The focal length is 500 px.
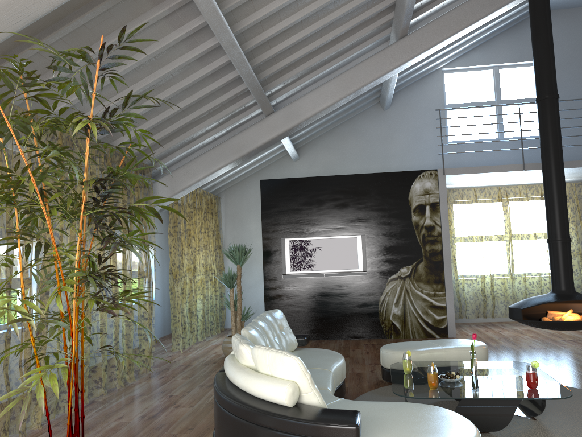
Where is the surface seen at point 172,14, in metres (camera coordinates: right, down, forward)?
(-0.97, -1.68, 4.15)

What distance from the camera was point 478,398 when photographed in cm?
336

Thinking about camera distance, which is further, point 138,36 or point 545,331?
point 545,331

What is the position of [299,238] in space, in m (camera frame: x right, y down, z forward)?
(0.14, 0.32, 8.05)

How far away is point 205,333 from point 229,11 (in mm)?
11259

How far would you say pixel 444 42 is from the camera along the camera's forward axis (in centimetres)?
656

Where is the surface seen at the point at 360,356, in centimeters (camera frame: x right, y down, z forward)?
(89, 178, 651)

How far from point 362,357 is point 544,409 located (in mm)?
2728

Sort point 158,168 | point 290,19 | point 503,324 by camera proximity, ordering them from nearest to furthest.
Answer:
point 290,19 < point 158,168 < point 503,324

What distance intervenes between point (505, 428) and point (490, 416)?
27 centimetres

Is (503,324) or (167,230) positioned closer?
(503,324)

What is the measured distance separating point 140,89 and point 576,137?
26.4ft

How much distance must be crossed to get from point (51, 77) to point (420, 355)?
4.08 m

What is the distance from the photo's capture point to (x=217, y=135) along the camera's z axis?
7.22 meters

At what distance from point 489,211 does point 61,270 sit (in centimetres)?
1373

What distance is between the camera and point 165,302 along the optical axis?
925cm

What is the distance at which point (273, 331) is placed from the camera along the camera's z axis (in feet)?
14.2

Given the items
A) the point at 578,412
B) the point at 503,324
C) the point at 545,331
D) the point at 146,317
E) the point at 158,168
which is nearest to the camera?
the point at 578,412

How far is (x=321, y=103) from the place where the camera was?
6592mm

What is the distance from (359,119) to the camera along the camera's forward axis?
32.2 ft

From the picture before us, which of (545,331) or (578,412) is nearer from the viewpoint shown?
(578,412)

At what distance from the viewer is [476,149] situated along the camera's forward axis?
31.2 ft

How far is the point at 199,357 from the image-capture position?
6.88 m
